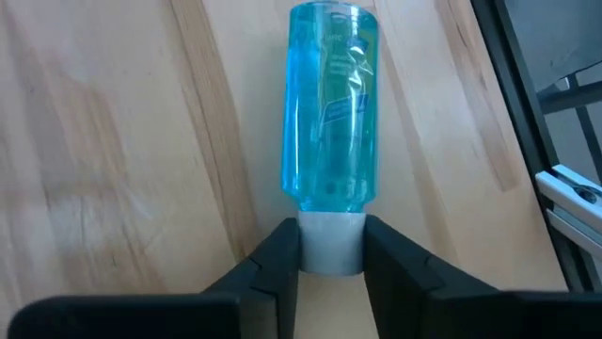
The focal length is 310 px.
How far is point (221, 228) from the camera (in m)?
0.093
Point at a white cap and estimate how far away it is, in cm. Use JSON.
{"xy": [331, 229], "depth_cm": 8.7}
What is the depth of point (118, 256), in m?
0.086
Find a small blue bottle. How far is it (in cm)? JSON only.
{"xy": [331, 106], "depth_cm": 8.7}
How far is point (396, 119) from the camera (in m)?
0.111
